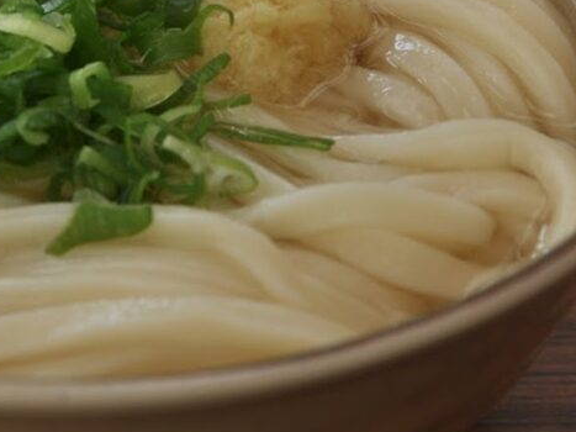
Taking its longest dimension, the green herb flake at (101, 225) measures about 0.5 inches.
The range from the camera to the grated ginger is 11.3 inches.
